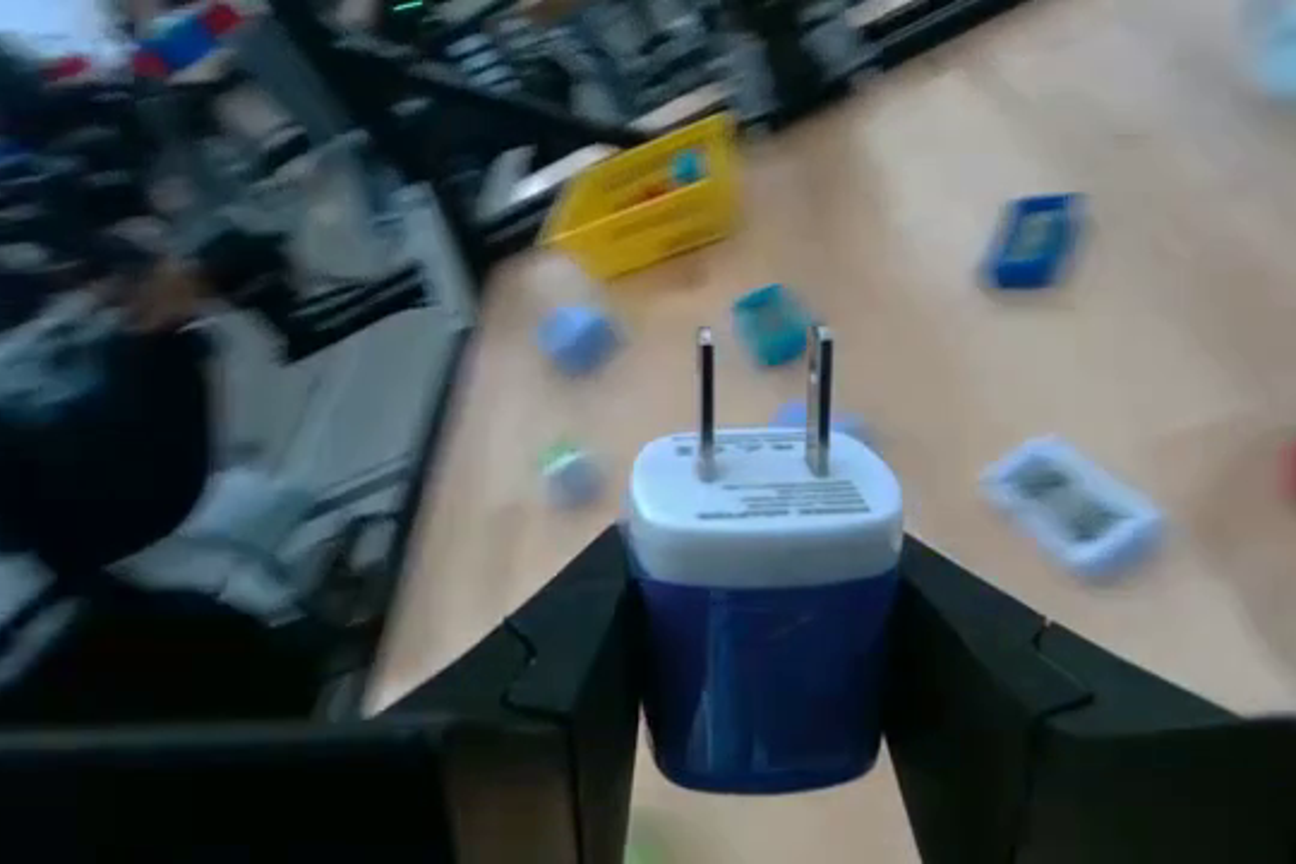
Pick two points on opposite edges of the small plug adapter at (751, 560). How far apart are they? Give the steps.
Physical span ≈ 2.9 cm
Edges: (630, 560), (898, 560)
Span in the image = 898 - 630 = 268 px
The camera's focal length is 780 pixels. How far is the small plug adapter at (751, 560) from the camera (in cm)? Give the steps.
Depth = focal length * physical span / span in the image = 780 * 2.9 / 268 = 8.4 cm
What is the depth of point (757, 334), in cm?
48.7
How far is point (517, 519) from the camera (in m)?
0.499
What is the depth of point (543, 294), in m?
0.707
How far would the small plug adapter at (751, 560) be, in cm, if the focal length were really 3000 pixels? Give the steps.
Depth = focal length * physical span / span in the image = 3000 * 2.9 / 268 = 32.5 cm
